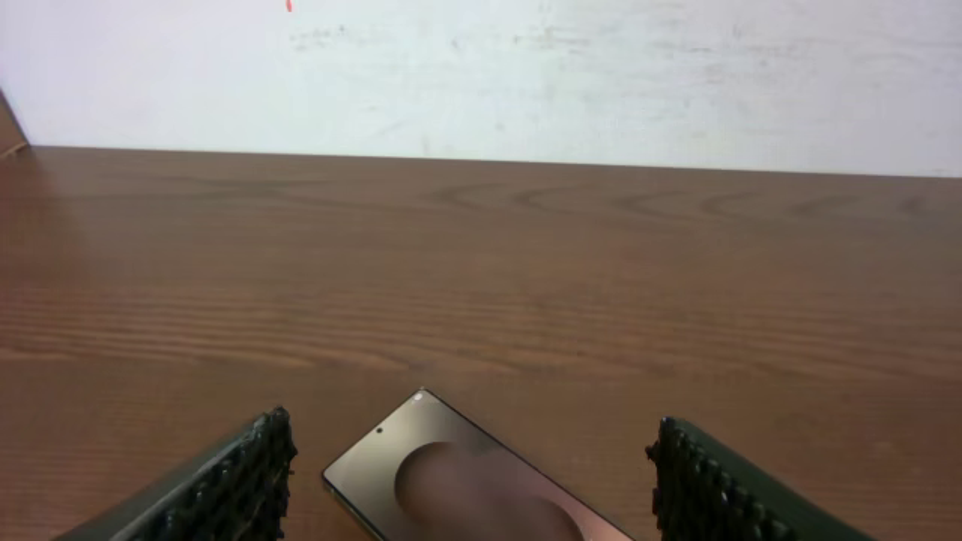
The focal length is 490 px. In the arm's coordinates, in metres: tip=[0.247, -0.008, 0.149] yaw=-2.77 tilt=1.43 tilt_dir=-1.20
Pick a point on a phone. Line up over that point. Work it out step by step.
Phone: at (429, 481)
Going straight down, the gripper lands: below the picture
Gap right in the picture: about -0.022 m
Gap up in the picture: about 0.084 m
Picture right, in the arm's axes = (cos(yaw), sin(yaw)) = (cos(-2.77), sin(-2.77)) = (-0.932, -0.363)
Picture up, in the arm's axes = (-sin(yaw), cos(yaw)) = (0.363, -0.932)
Move = gap right * picture right + gap up * picture up = -0.022 * (-0.932, -0.363) + 0.084 * (0.363, -0.932) = (0.051, -0.070) m
New position = tip + move = (0.247, -0.008) + (0.051, -0.070) = (0.298, -0.078) m
Length of the move = sqrt(0.051^2 + (-0.070)^2) = 0.087 m
Already lined up (within 0.02 m)? 0.087 >= 0.02, so no
